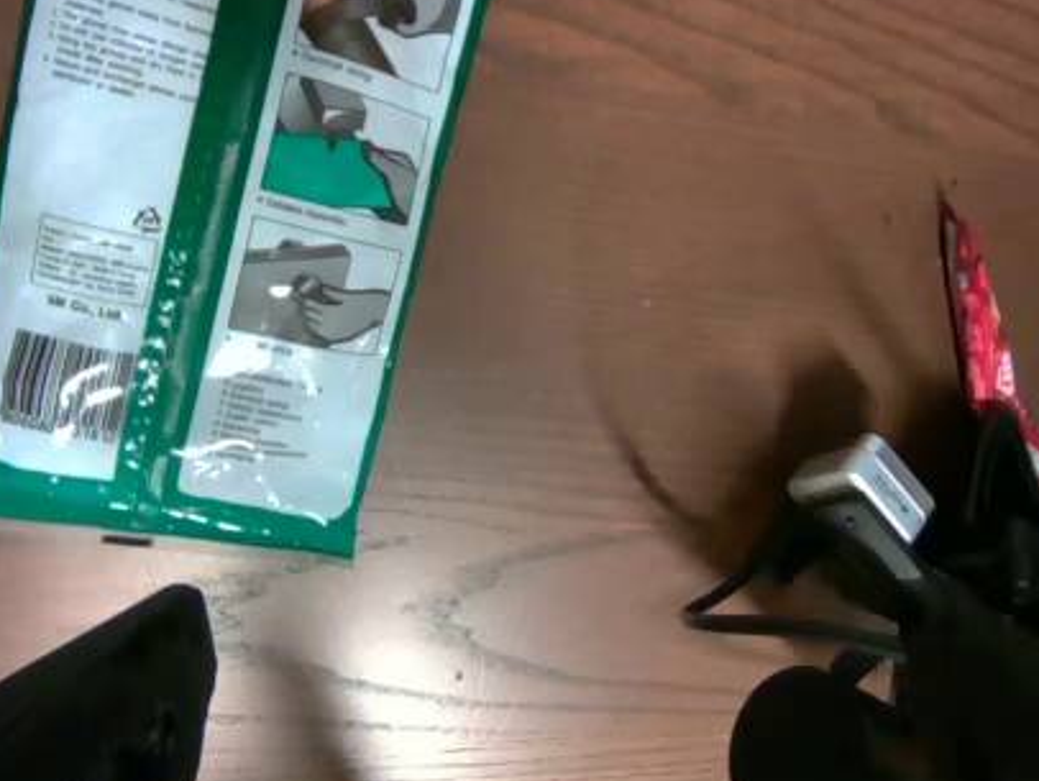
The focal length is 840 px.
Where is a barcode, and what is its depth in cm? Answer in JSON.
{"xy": [67, 380], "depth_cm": 26.6}
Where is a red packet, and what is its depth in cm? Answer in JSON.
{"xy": [976, 316], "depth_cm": 37.4}
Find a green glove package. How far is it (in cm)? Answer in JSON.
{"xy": [254, 6], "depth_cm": 26.1}
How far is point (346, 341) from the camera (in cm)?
29.1
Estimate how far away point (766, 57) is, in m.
0.332
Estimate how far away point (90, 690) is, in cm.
7.2
